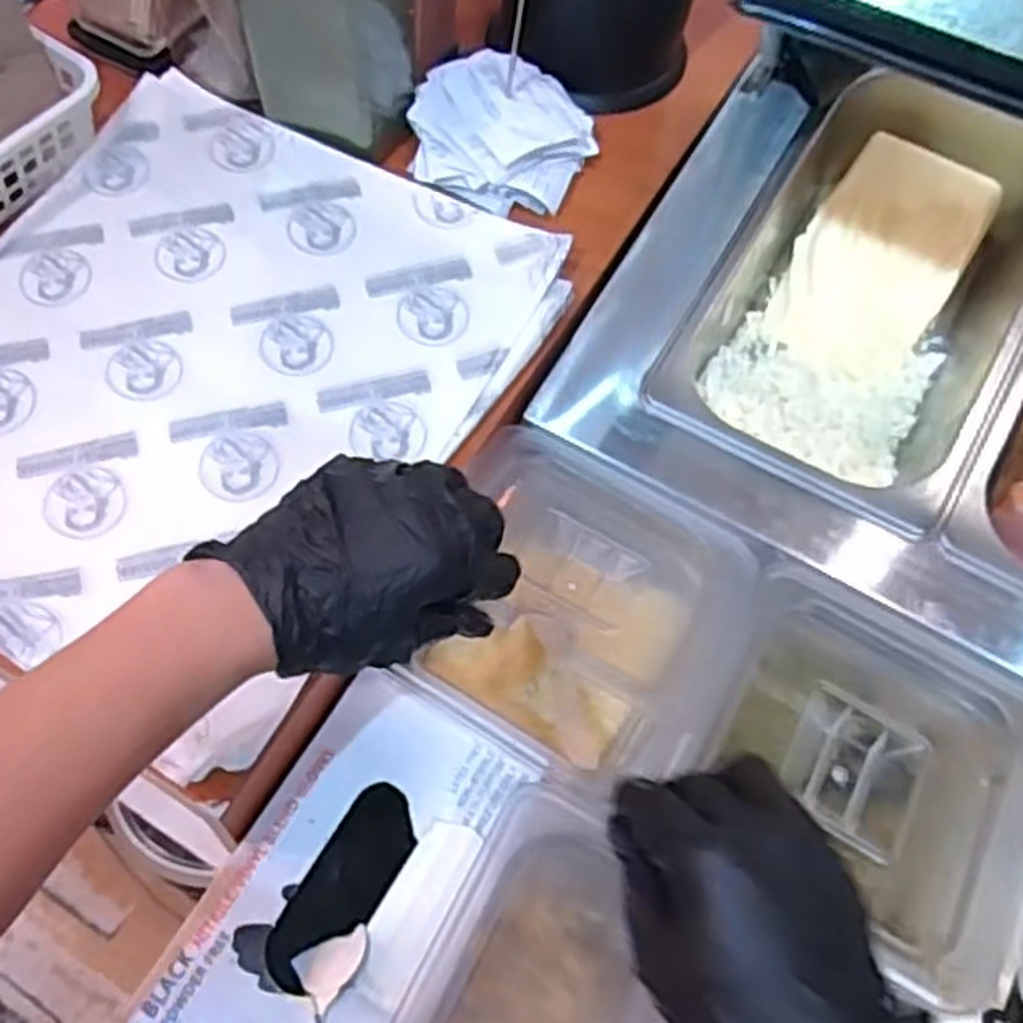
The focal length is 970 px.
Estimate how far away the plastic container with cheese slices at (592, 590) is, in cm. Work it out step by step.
Opposite edges: (469, 472), (757, 616)
True span ≈ 17.7 cm
Span in the image = √((757 − 469)² + (616 − 472)²) = 322 px
Distance = focal length × true span / span in the image = 970 × 17.7 / 322 = 53.3 cm
